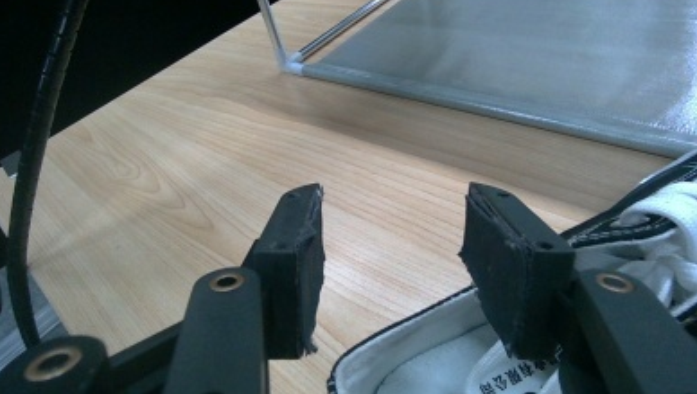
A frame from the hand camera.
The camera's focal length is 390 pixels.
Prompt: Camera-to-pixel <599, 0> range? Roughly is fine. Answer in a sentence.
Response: Pixel <599, 0> is at a depth of 353 mm.

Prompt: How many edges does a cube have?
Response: A cube has 12 edges.

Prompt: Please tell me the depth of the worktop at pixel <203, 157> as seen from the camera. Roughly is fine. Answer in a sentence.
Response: In this image, the depth of the worktop at pixel <203, 157> is roughly 337 mm.

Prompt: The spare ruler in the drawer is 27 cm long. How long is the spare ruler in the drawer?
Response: The spare ruler in the drawer is 27 cm long.

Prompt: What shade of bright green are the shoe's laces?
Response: They're white, not green

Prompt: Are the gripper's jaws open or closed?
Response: Open

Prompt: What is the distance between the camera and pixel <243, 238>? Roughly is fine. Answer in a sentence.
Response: The camera sees pixel <243, 238> at a depth of 259 mm.

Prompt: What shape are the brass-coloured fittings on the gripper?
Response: They are round, like small rings.

